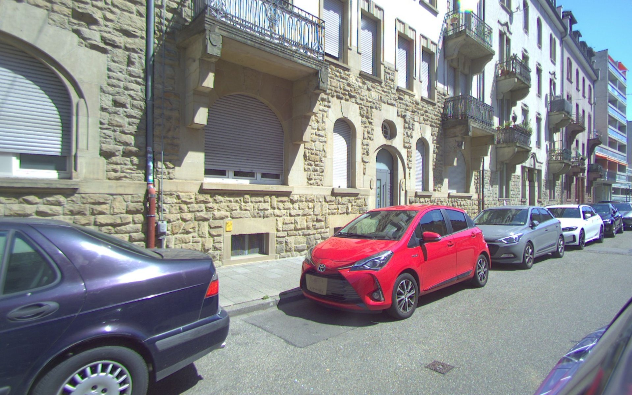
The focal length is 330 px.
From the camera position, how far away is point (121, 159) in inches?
229

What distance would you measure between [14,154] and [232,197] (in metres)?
3.63

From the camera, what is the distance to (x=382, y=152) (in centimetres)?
1133

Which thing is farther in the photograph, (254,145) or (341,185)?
(341,185)

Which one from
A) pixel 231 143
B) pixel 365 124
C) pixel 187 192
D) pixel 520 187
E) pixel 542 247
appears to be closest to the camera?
pixel 187 192

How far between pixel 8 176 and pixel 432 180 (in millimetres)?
12421

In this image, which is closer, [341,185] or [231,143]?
[231,143]

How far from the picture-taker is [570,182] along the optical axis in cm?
2938

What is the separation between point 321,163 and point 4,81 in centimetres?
644

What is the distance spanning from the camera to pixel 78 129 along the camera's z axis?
543cm

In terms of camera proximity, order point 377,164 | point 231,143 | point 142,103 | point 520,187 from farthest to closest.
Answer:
1. point 520,187
2. point 377,164
3. point 231,143
4. point 142,103

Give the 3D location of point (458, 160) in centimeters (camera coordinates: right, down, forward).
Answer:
(609, -132, 1357)

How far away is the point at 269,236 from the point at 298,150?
7.39 feet

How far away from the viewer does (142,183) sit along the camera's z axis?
600 cm

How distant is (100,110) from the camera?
560 centimetres

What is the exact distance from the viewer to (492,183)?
1706 cm

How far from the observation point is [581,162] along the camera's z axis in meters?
28.0

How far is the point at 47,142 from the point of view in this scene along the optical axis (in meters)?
5.31

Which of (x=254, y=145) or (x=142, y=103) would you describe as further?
(x=254, y=145)

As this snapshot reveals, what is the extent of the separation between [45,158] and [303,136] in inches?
199

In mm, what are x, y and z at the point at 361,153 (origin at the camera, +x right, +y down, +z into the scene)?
(1559, -1206, 10139)

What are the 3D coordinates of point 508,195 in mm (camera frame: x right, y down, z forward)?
(11562, 111, 19225)

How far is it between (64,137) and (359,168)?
7288 mm
